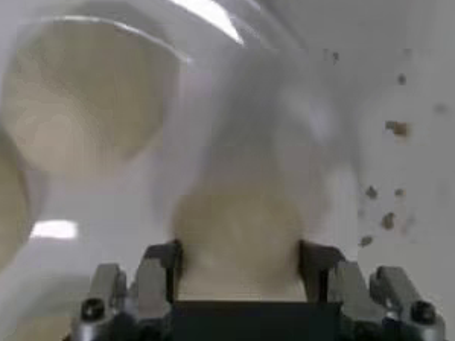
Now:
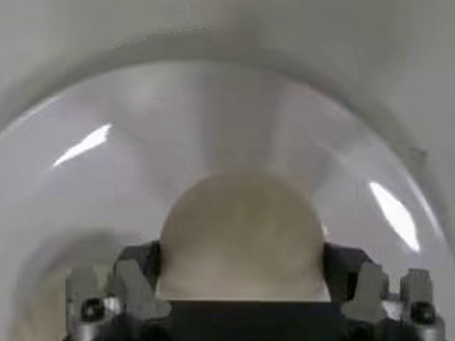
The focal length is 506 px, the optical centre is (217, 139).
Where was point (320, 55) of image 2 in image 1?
out of view
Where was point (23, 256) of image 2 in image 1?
out of view
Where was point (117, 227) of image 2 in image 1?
out of view
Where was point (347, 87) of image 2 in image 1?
out of view
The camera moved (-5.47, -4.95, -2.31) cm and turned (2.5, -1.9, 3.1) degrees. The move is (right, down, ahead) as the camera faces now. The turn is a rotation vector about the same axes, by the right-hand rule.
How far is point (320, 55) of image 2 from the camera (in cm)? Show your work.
In image 1: out of view, so can't triangulate
Estimated depth ~ 31.6 cm
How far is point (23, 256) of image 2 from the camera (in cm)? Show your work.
In image 1: out of view, so can't triangulate
Estimated depth ~ 28.3 cm
